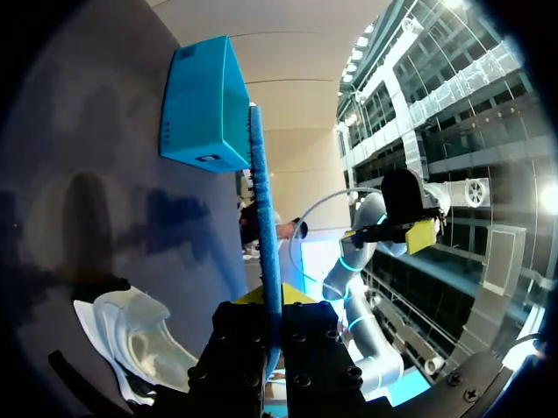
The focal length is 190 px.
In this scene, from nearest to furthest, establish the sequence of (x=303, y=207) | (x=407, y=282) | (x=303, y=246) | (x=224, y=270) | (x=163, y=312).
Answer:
(x=163, y=312) → (x=224, y=270) → (x=303, y=246) → (x=303, y=207) → (x=407, y=282)

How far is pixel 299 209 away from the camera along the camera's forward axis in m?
2.372

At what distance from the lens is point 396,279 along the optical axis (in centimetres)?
489.7

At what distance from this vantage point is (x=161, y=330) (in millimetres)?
153

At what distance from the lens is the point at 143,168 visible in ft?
0.846

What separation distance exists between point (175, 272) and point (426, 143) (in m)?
5.427

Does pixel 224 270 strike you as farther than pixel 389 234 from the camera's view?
Yes

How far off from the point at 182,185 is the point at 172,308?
0.938 ft

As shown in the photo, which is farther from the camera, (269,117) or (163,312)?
(269,117)

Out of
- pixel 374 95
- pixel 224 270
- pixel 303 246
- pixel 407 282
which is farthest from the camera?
pixel 374 95

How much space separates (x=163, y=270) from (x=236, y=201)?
2.269ft

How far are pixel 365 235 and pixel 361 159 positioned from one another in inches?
260.19

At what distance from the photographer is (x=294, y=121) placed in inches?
99.21

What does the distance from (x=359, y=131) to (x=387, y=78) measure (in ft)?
8.530

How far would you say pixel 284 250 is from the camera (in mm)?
2087

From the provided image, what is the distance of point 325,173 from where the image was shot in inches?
96.37

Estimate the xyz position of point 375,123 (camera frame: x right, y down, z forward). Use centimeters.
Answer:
(326.7, -288.4, 517.9)

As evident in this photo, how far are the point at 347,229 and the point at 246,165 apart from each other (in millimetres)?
2061

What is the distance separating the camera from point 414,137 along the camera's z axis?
11.173 feet

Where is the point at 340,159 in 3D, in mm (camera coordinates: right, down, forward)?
(878, -700, 2477)

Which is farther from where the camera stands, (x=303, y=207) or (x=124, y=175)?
(x=303, y=207)

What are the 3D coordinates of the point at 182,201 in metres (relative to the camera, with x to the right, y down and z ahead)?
(-0.233, -0.020, 0.408)

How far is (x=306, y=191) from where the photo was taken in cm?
241.1
